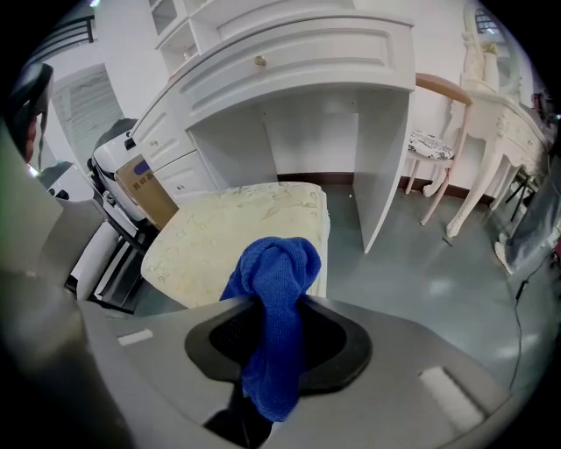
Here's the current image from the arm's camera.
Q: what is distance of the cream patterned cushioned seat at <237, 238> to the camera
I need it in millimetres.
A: 164 mm.
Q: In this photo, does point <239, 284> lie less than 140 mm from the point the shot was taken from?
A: Yes.
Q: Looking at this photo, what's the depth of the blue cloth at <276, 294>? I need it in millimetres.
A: 85 mm.
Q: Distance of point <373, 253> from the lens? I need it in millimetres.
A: 533 mm.
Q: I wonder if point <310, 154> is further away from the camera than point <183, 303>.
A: Yes.
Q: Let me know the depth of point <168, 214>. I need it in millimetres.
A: 789 mm.
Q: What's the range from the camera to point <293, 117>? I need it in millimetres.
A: 667 mm.
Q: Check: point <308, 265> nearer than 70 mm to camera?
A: No.
